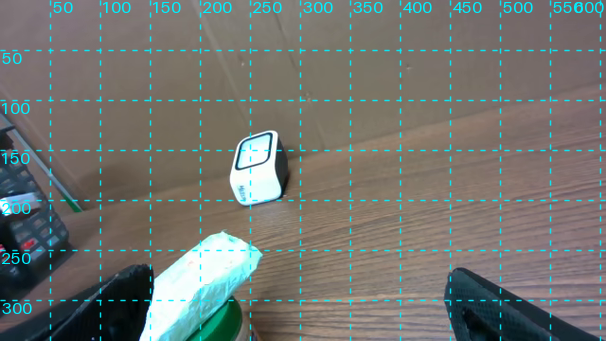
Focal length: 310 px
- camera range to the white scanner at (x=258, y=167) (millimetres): 530
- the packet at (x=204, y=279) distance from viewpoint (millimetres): 231
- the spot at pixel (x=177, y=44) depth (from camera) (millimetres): 612
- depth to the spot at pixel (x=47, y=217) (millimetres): 624
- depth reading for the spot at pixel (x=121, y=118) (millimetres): 739
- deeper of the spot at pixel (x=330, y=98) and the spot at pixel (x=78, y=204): spot at pixel (x=78, y=204)
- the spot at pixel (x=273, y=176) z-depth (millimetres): 517
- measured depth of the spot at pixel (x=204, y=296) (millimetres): 225
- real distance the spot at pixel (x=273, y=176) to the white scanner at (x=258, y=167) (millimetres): 34
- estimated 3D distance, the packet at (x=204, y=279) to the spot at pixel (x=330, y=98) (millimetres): 447
